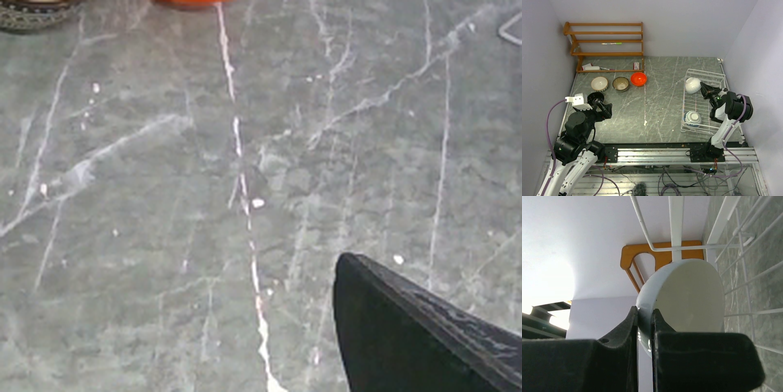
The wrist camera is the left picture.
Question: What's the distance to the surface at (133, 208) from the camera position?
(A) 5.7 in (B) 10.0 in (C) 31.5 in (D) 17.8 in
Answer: (D)

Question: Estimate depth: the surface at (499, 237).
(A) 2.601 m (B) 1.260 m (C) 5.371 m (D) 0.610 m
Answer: (D)

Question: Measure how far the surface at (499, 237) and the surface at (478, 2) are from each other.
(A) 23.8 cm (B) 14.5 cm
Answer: (A)

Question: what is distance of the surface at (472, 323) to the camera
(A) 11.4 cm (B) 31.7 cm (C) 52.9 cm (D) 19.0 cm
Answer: (A)

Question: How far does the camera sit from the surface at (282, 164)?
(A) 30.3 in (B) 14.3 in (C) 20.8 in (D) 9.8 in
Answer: (C)

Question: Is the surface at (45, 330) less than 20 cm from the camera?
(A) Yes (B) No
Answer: (B)

